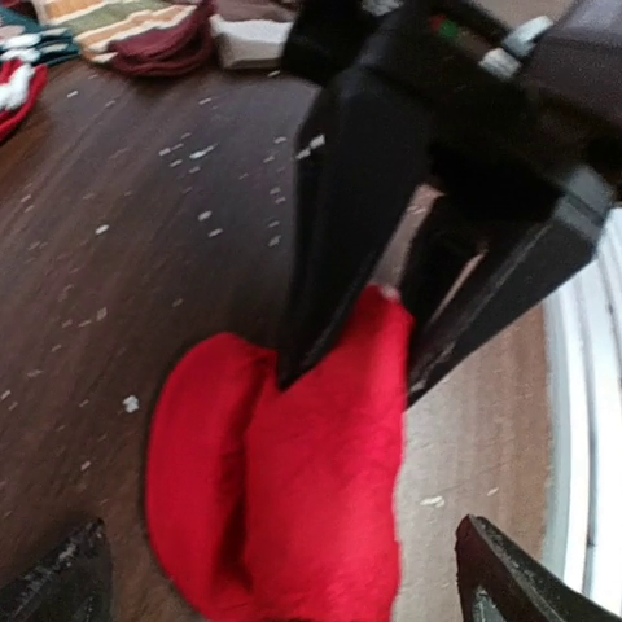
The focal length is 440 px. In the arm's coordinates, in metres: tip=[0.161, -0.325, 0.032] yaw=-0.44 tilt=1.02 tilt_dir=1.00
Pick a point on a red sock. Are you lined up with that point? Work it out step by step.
Red sock: pixel (271, 485)
Spot straight below the gripper: (285, 546)
Error right in the picture ≈ -0.006 m
Error up in the picture ≈ 0.011 m
Picture right, in the arm's axes = (cos(yaw), sin(yaw)) = (cos(-0.44), sin(-0.44)) = (0.905, -0.426)
Picture up, in the arm's axes = (-sin(yaw), cos(yaw)) = (0.426, 0.905)
Move = error right × picture right + error up × picture up = -0.006 × (0.905, -0.426) + 0.011 × (0.426, 0.905) = (-0.001, 0.013) m
Target = tip + move = (0.161, -0.325) + (-0.001, 0.013) = (0.160, -0.312) m
Distance to move = √((-0.001)² + 0.013²) = 0.013 m
Lined up (within 0.02 m)? 0.013 < 0.02, so yes
